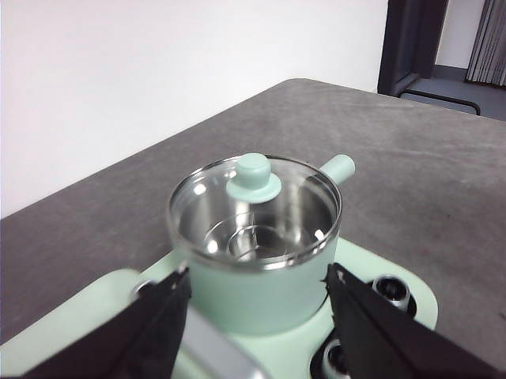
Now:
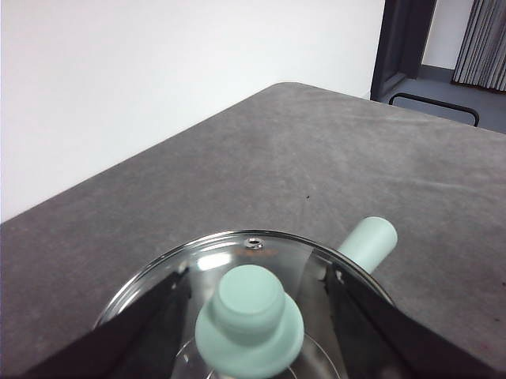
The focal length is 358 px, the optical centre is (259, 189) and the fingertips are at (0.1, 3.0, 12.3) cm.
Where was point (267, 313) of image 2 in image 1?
[261, 168]
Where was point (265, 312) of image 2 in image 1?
[260, 167]
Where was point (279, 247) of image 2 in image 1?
[275, 165]
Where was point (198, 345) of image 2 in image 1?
[226, 192]
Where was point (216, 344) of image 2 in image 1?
[235, 190]
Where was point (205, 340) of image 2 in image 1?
[230, 189]
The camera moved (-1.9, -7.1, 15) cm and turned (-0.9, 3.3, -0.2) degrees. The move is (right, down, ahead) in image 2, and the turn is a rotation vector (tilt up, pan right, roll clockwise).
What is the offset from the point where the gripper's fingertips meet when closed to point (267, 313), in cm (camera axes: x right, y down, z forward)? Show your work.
In image 1: (261, 168)
Lens distortion: small
Without the rotation = (261, 168) rotated by (0.9, -3.3, 0.2) degrees = (240, 162)
Shift in y = 162 - 313 = -151 px
Pixels from centre = 162 - 189 = -27 px
Depth = (focal length × move down - pixels from centre × move ahead) / shift = (358 × (-7.1) - (-27) × 15) / (-151) = (-2541.8 - (-405)) / (-151) = -2136.8 / (-151) = 14.2 cm
Right of the camera = (x - centre x) × depth / focal length = (267 - 259) × 14.2 / 358 = 0.3 cm
Down from the camera = (y - centre y) × depth / focal length = (313 - 189) × 14.2 / 358 = 4.9 cm
Offset = (right, down, depth) - fingertips = (0.3, 4.9, 14.2) - (0.1, 3.0, 12.3) = (0.2, 1.9, 1.9) cm
Between the fingers? no
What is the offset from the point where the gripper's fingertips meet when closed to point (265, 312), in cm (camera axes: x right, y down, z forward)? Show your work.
In image 1: (260, 167)
Lens distortion: small
Without the rotation = (260, 167) rotated by (0.9, -3.3, 0.2) degrees = (239, 161)
Shift in y = 161 - 312 = -151 px
Pixels from centre = 161 - 189 = -28 px
Depth = (focal length × move down - pixels from centre × move ahead) / shift = (358 × (-7.1) - (-28) × 15) / (-151) = (-2541.8 - (-420)) / (-151) = -2121.8 / (-151) = 14.1 cm
Right of the camera = (x - centre x) × depth / focal length = (265 - 259) × 14.1 / 358 = 0.2 cm
Down from the camera = (y - centre y) × depth / focal length = (312 - 189) × 14.1 / 358 = 4.8 cm
Offset = (right, down, depth) - fingertips = (0.2, 4.8, 14.1) - (0.1, 3.0, 12.3) = (0.1, 1.8, 1.8) cm
Between the fingers? no
